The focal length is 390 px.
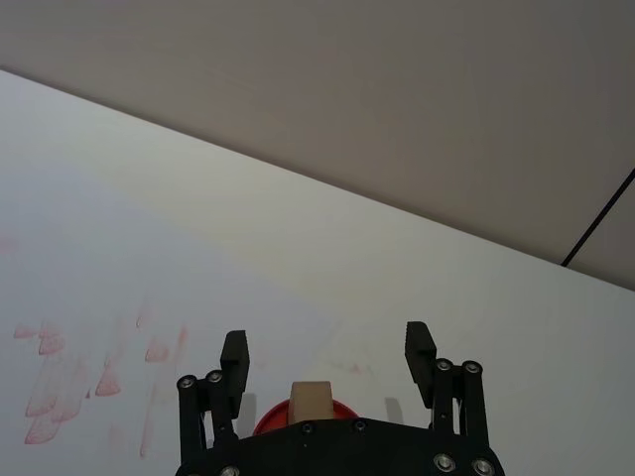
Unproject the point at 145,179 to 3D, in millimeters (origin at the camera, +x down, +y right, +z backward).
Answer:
(-51, -153, -341)

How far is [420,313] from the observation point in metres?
0.280

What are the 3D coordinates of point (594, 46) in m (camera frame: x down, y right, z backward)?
(-0.126, 0.180, -0.253)

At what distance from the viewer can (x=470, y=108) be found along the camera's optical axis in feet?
0.992

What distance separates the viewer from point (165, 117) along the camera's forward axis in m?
0.426

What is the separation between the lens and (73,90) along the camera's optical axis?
0.460 m

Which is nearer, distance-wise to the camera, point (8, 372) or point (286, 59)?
point (8, 372)

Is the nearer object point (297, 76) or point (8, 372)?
point (8, 372)

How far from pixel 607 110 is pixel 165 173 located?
1.152ft

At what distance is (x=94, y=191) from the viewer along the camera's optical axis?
320mm

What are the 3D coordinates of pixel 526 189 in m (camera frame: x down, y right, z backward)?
(-0.040, 0.172, -0.322)

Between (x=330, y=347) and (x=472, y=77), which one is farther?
(x=472, y=77)

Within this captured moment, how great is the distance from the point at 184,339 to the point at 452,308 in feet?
0.619

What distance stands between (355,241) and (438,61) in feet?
0.497

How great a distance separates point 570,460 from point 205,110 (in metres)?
0.411

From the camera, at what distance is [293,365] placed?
0.234 m

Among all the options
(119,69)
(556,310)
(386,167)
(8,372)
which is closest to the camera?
(8,372)

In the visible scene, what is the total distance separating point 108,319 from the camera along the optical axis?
23.6 centimetres

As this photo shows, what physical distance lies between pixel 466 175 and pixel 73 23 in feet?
1.409

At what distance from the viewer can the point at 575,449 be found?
0.232 metres

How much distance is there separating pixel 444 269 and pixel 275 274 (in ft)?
0.447

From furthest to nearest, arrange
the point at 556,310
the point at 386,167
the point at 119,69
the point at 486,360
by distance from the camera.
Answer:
the point at 119,69 → the point at 386,167 → the point at 556,310 → the point at 486,360

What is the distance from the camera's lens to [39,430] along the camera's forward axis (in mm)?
188
